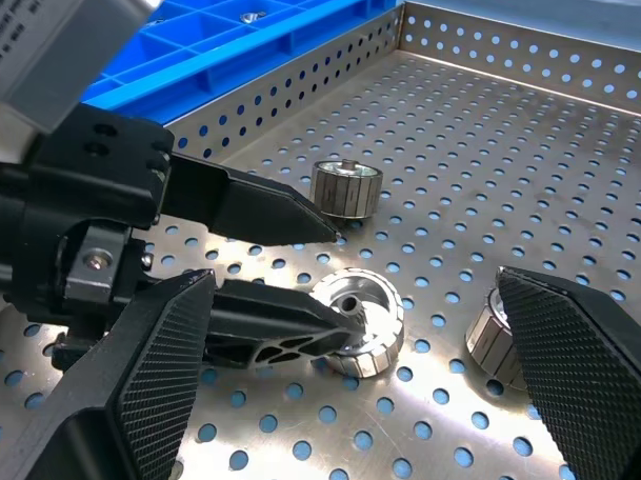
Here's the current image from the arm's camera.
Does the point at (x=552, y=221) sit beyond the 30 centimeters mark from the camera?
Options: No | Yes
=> No
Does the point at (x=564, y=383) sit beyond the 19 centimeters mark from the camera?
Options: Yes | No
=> No
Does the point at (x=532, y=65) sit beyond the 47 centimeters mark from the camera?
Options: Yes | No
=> No
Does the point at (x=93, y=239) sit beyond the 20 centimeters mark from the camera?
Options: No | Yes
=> No
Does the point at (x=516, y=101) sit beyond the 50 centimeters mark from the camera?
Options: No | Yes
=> No
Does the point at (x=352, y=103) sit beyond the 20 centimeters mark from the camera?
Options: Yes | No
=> Yes
